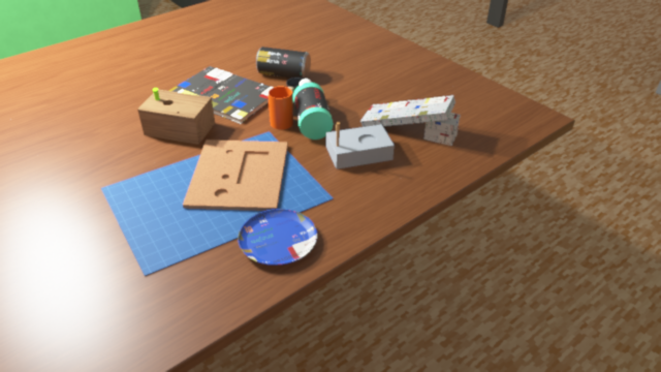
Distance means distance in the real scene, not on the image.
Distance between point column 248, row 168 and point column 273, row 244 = 0.217 m
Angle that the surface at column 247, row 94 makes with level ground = 0°
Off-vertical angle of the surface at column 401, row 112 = 70°
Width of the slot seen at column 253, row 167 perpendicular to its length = 0.050 m
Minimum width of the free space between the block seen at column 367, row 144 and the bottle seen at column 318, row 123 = 0.029 m
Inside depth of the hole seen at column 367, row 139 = 0.005 m
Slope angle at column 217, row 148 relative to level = 0°
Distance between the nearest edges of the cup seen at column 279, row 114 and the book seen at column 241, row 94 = 0.050 m
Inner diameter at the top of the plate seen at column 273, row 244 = 0.131 m
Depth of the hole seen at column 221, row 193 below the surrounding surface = 0.007 m
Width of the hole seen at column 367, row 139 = 0.038 m
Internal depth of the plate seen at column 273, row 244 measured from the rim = 0.009 m
